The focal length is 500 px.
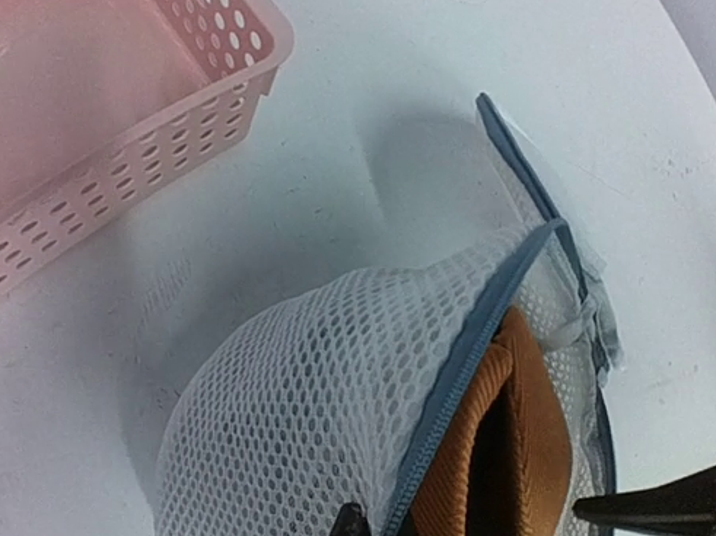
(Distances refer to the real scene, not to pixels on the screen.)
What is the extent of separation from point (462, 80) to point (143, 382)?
271 millimetres

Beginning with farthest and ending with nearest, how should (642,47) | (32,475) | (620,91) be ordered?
(642,47) → (620,91) → (32,475)

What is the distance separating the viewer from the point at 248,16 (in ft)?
0.638

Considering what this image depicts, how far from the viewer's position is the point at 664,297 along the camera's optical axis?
1.095 feet

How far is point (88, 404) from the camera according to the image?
21.0cm

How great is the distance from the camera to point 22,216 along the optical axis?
15.9 centimetres

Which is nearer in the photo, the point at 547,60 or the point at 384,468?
the point at 384,468

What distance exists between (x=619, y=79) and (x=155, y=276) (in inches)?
15.70

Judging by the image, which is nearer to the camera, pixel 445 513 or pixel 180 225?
pixel 445 513

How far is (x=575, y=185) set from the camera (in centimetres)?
32.8

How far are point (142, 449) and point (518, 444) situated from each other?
0.175 m

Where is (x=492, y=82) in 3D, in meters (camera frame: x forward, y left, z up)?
(0.327, -0.094, 0.132)

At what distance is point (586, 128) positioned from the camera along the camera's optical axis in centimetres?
34.7

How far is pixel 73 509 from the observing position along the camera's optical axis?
0.195 meters

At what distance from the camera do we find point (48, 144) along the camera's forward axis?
228 mm

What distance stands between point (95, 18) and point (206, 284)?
0.183 metres

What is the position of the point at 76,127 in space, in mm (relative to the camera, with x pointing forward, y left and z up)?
(235, 154, 76)

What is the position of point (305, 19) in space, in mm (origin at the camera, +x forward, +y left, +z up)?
(294, 35, 160)

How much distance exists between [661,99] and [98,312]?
0.483 m

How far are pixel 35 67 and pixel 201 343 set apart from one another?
190 mm

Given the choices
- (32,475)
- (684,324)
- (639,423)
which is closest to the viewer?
(32,475)

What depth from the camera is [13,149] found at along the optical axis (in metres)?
0.221

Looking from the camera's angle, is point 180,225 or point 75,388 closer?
point 75,388
